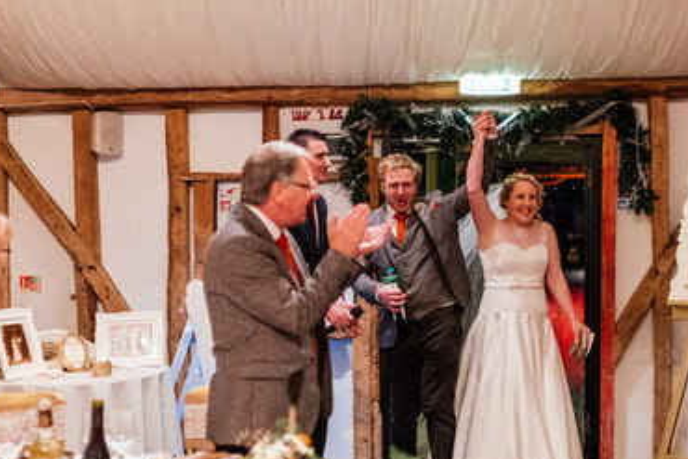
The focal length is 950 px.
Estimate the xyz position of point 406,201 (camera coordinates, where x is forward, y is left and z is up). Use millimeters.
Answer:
(4521, -299, 133)

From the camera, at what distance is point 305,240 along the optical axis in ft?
11.8

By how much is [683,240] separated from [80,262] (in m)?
3.60

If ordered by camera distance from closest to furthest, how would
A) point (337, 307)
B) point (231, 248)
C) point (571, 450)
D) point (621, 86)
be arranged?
point (231, 248), point (337, 307), point (571, 450), point (621, 86)

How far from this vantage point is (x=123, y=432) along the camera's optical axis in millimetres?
2367

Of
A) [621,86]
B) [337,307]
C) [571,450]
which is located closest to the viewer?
[337,307]

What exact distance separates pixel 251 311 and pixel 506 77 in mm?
3301

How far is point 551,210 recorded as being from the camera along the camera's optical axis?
218 inches

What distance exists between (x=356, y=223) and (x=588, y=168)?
128 inches

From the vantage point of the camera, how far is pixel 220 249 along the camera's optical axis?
2.51 m

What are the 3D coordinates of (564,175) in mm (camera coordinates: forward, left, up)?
(5491, -1293, 318)

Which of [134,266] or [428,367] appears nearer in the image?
[428,367]

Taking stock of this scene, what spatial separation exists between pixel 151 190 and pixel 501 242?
2.56m

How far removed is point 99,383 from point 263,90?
2334mm

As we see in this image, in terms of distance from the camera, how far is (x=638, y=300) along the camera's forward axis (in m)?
5.35

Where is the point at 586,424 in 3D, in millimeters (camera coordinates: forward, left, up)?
(5386, -1406, -1133)

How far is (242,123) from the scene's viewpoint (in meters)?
5.91

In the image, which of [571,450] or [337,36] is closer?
[571,450]

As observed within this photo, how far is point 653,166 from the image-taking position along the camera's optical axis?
17.5 feet

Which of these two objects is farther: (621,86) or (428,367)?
(621,86)

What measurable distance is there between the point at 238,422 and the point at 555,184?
341 cm

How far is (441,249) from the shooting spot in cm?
447

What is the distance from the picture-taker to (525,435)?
417 centimetres
